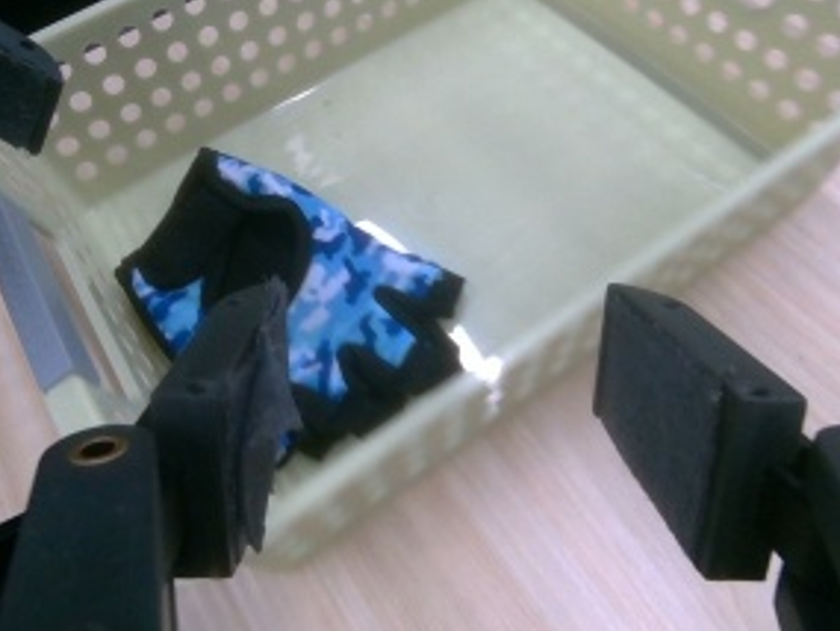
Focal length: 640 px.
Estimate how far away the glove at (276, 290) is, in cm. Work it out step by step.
True size ≈ 12.2 cm
Opposite edges: (168, 213), (418, 391)
Size in pixels = √((418 − 168)² + (391 − 213)²) = 307 px
Depth = focal length × true size / size in pixels = 640 × 12.2 / 307 = 25.4 cm
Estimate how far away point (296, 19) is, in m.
0.29
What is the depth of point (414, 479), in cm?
22.3
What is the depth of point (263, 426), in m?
0.08
